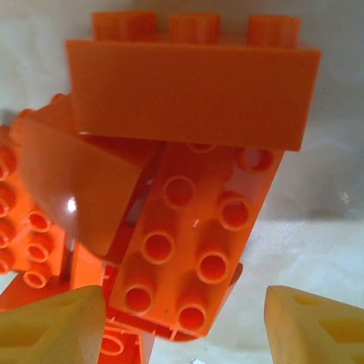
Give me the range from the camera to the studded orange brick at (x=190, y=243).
8.5 centimetres
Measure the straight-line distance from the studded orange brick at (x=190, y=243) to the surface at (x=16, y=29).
8.0 centimetres
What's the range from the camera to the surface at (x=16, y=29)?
9.0 centimetres
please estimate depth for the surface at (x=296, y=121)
6.0 centimetres
